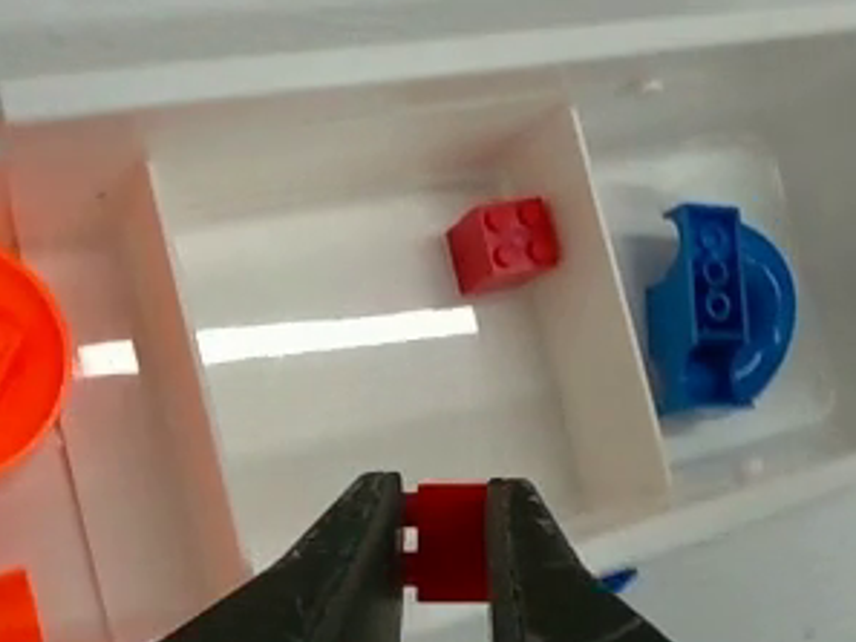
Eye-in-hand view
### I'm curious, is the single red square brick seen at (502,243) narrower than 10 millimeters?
no

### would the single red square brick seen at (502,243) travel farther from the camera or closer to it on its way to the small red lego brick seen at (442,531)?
closer

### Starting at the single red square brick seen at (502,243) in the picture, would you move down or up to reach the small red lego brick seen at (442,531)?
down

